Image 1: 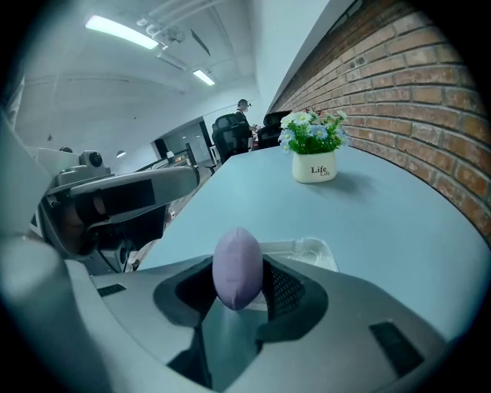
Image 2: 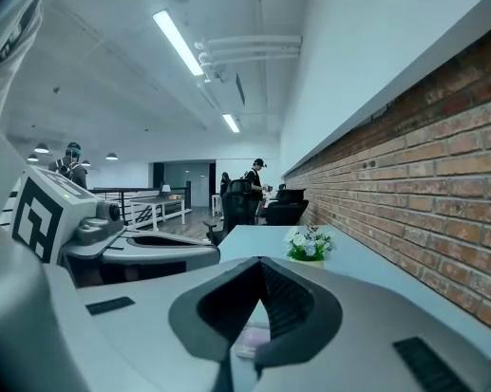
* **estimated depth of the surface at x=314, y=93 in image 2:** 972 millimetres
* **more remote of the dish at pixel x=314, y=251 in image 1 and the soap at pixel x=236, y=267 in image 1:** The dish
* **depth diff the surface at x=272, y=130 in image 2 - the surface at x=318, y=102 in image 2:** 3630 millimetres
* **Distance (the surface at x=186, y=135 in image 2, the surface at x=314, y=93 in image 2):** 4774 millimetres
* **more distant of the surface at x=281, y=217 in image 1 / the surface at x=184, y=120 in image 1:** The surface at x=184, y=120 in image 1
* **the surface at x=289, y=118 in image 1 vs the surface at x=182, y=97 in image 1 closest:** The surface at x=289, y=118 in image 1
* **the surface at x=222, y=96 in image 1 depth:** 3280 millimetres
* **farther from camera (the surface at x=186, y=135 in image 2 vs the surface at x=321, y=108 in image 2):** The surface at x=186, y=135 in image 2
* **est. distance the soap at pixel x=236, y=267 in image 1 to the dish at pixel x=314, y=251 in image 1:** 114 millimetres
